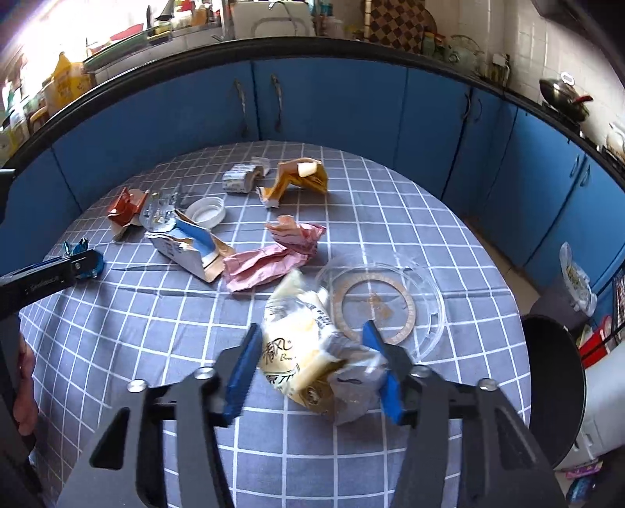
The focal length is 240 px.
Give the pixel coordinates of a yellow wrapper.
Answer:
(296,180)

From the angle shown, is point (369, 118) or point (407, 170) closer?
point (369, 118)

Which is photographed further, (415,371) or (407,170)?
(407,170)

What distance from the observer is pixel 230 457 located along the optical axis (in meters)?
0.095

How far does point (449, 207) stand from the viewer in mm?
982

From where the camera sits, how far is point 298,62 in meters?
0.312

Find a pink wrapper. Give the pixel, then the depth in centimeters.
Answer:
[277, 254], 17.8 centimeters

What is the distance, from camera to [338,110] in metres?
0.422

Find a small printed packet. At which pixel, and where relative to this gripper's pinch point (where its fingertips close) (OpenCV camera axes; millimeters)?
(242,178), offset (-73, -126, 99)

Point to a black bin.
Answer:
[554, 383]

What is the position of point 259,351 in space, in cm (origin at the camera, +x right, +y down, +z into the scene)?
(-2.4, 3.9, 10.2)

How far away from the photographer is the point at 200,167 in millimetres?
294

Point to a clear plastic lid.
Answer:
(390, 296)

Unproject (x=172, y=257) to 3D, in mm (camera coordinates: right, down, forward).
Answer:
(-117, -7, 177)

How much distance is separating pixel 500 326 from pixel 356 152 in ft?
1.651

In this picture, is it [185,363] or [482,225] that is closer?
[185,363]

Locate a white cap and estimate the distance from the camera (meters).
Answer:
(206, 211), 0.219 meters

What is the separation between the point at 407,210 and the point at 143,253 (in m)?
0.266

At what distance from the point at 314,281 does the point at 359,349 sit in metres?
0.087

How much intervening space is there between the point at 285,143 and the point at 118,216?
10.12 inches

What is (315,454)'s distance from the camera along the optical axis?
9.9 cm

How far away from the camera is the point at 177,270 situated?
0.581ft

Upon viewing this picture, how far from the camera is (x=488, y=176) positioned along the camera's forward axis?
2.978ft
